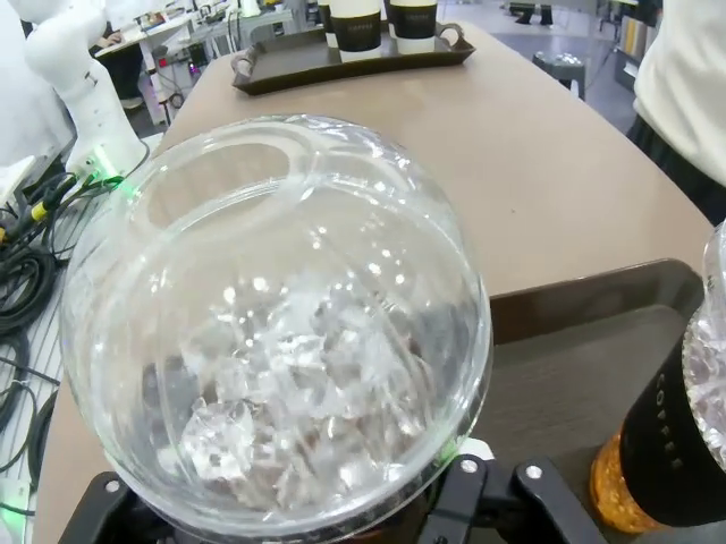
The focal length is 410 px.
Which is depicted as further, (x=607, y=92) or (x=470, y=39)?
(x=607, y=92)

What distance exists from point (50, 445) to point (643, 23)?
3331 mm

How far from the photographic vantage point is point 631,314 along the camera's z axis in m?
0.239

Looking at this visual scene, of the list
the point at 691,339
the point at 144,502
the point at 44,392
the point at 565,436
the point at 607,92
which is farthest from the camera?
the point at 607,92

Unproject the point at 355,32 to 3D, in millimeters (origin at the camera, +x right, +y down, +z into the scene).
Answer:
(-12, -368, 527)

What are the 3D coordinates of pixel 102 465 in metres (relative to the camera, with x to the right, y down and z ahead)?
(-0.167, 0.117, 0.208)

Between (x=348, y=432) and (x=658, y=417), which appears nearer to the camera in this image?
(x=348, y=432)

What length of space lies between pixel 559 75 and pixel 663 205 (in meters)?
2.073

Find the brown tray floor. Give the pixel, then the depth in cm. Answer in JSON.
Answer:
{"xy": [557, 384], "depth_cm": 21.6}

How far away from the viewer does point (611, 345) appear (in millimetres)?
227

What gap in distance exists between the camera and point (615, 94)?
8.081ft

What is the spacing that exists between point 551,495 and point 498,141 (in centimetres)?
39.4

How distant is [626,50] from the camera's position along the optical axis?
7.580 feet

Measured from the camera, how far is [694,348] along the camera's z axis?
96 mm

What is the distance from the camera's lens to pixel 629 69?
7.937 feet

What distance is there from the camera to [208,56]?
2.029m

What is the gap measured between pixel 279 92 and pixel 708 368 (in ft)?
2.031

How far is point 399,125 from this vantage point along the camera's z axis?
0.443m
